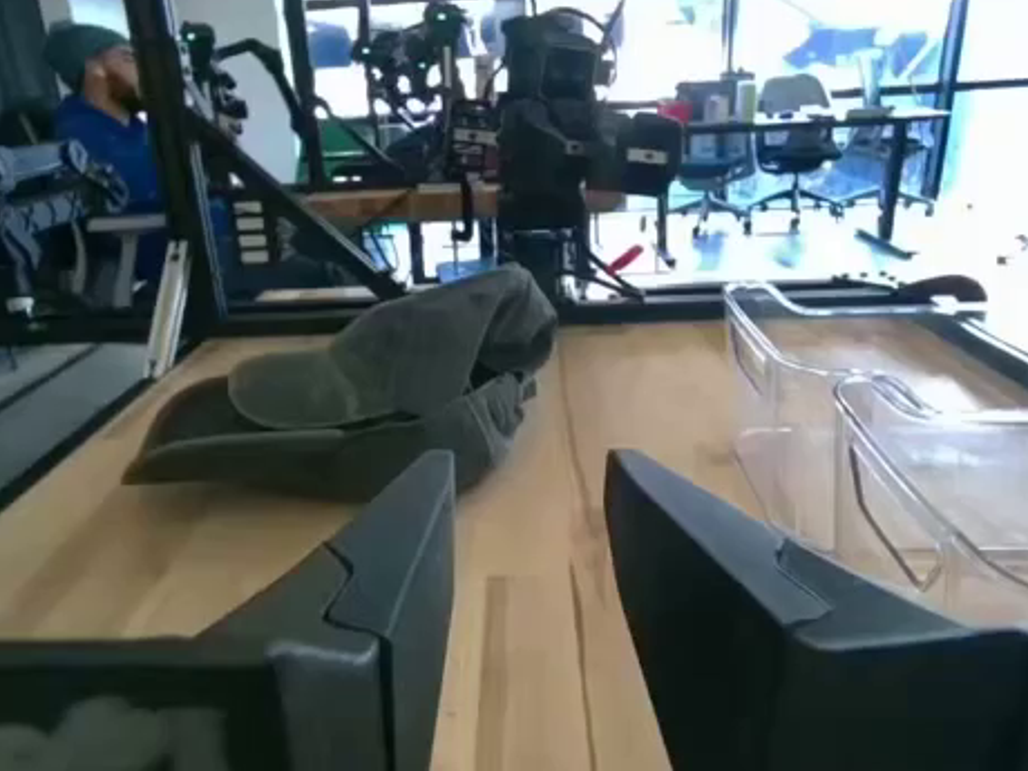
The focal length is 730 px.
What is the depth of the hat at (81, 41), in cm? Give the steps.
True span ≈ 15.5 cm
Opposite edges: (53, 67), (98, 27)
Span in pixels = √((98 - 53)² + (67 - 27)²) = 60 px
Distance from the camera = focal length · true span / span in pixels = 730 · 15.5 / 60 = 188.6 cm
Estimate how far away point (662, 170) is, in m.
0.58
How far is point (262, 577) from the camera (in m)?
0.39
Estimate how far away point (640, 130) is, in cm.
57.5
